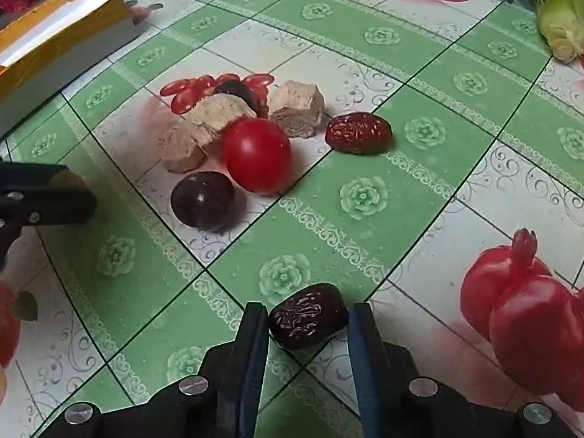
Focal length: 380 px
Operator: Which way, leftward or rightward in the camera's view, must the red tomato near [256, 146] be slid to knock into the red date near [360, 132]?
Robot: rightward
Operator: From the camera's view, the red date near [360, 132] is not on which side of the red tomato near [256, 146]: right or left?
Robot: left
Operator: If the picture loses rows of pixels from its top, does the red date near [360, 132] outlast the dark date near [314, 312]?
Robot: no
